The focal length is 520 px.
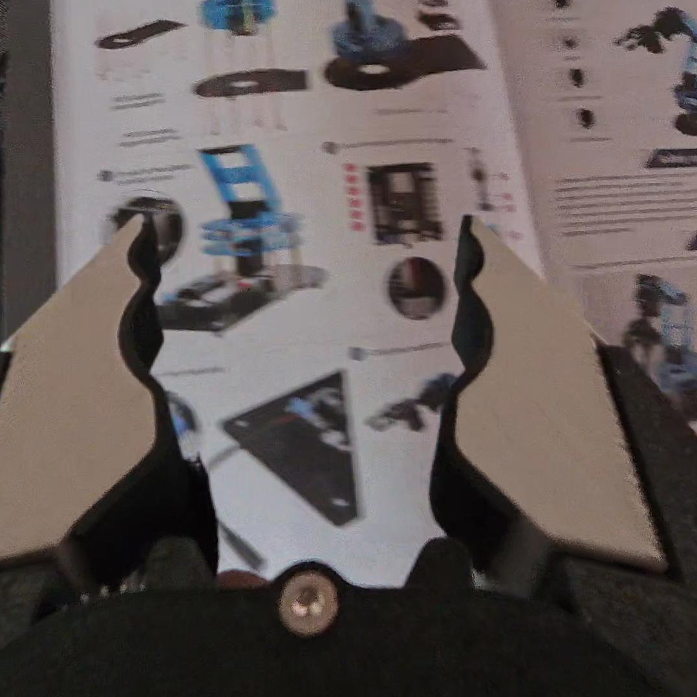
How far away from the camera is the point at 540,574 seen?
0.231ft

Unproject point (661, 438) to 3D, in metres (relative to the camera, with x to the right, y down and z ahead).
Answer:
(0.044, 0.011, 0.079)

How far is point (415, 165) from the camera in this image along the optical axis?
0.22m

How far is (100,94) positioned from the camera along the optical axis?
205mm

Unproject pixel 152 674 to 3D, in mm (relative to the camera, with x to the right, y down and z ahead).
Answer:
(-18, 28, 51)

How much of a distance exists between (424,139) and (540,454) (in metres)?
0.18

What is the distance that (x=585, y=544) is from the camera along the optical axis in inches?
2.64

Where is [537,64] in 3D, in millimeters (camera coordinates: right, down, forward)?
(93, -141, 241)

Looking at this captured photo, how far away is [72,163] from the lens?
204 millimetres

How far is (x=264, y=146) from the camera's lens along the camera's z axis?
0.21m

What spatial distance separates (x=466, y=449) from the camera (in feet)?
0.25

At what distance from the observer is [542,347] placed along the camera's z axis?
0.09m

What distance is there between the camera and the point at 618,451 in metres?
0.08
